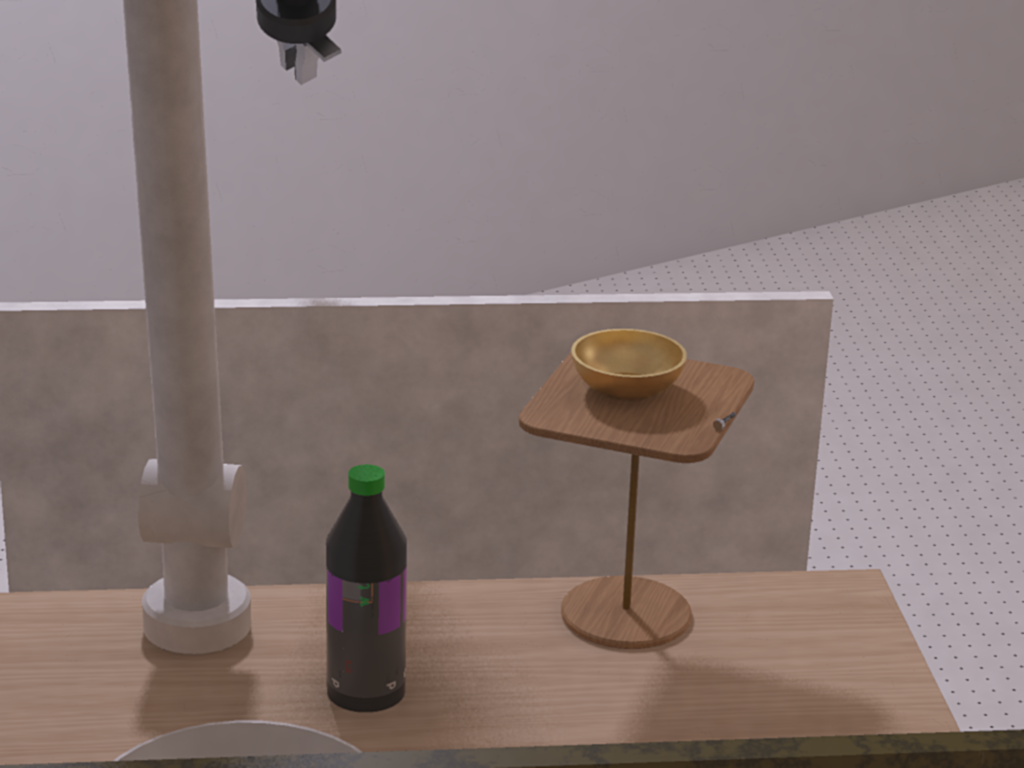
1. Nearer to camera: the spot at (435, 571), or the bottle at (366, 599)?
The bottle at (366, 599).
2. Find the distance between the bowl at (628, 362) and the camera.
About 1.99 m.
3. At what distance from the camera does the spot at (250, 243) appear?
About 4.44 m.
4. How far is the bottle at (366, 599) away from the bowl at (628, 362)?
About 0.33 m.
